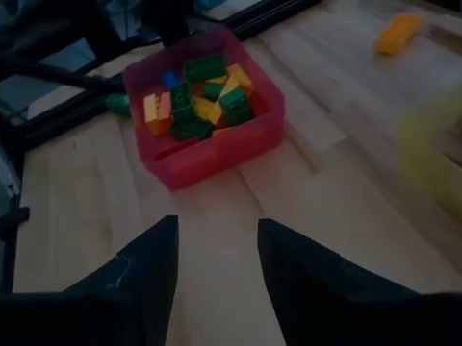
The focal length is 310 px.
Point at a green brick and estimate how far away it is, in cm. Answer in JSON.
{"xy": [203, 68], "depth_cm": 47.6}
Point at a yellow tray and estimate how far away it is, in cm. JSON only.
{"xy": [460, 192], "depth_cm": 25.7}
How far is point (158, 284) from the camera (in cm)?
7.3
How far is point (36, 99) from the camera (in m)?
0.715
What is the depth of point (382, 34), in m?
0.436
